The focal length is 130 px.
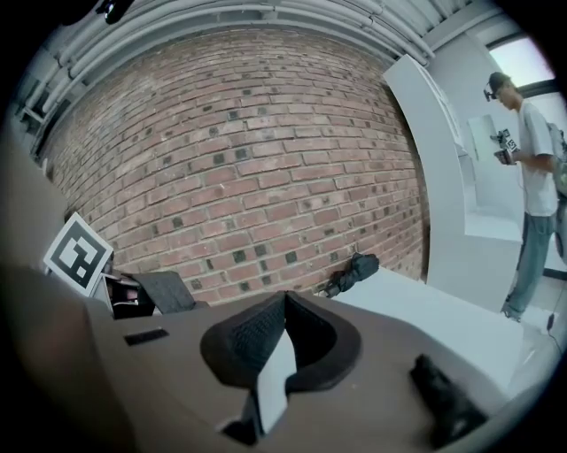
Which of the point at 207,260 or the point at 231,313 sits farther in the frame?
the point at 207,260

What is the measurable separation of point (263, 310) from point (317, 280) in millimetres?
501

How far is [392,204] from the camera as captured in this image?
1.959 ft

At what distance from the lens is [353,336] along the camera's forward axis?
46mm

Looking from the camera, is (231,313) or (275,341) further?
(275,341)

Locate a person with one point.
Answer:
(532,168)

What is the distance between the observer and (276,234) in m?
0.473

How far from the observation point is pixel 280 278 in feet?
1.599

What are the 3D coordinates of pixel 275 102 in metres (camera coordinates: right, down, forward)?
(-0.046, -0.514, 0.431)

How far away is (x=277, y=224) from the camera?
47.1cm

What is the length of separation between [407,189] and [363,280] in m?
0.632

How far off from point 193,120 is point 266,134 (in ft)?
0.966

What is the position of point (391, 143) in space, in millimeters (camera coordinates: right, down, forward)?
(606, -483, 583)

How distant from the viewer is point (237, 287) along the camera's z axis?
45.4 cm

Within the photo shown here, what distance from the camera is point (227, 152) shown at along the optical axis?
41.3cm

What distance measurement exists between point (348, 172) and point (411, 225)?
57.3 cm

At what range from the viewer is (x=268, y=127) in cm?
43.7

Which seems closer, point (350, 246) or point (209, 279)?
point (209, 279)
